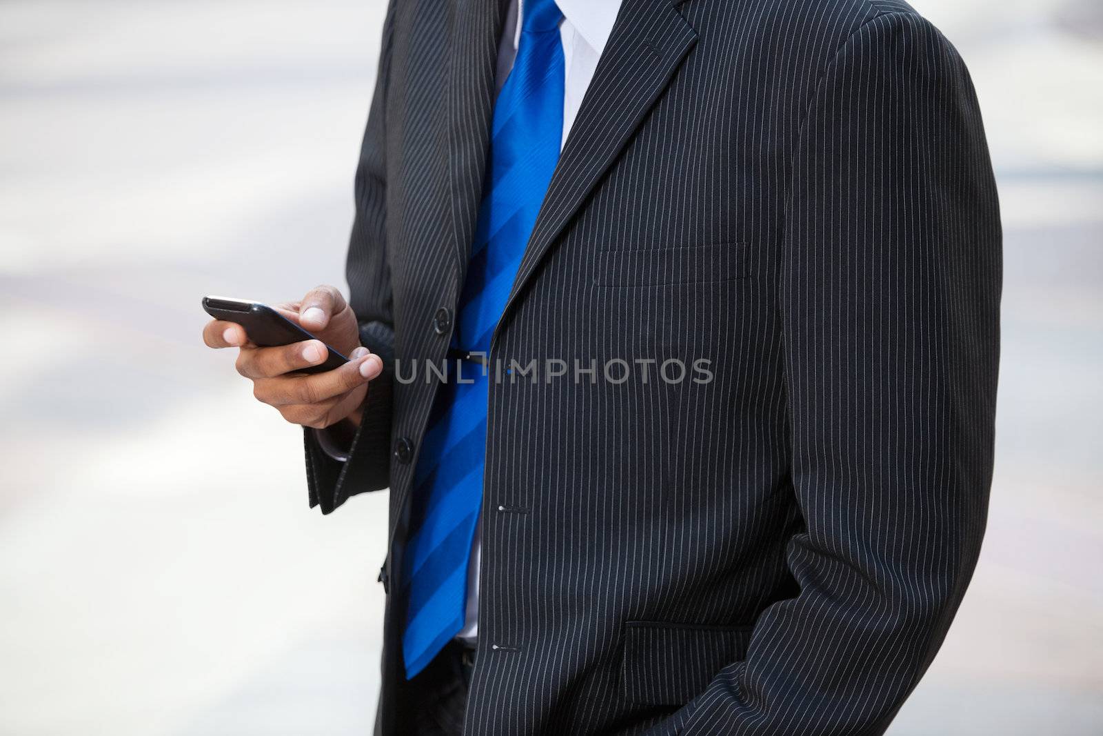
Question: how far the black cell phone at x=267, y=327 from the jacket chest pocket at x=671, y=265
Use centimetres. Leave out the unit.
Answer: 28.5

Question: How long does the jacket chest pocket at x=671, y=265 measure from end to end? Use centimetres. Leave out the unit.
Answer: 9.8

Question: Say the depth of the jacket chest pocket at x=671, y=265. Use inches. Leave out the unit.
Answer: 37.8

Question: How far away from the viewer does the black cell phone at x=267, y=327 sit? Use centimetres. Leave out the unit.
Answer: 102.2

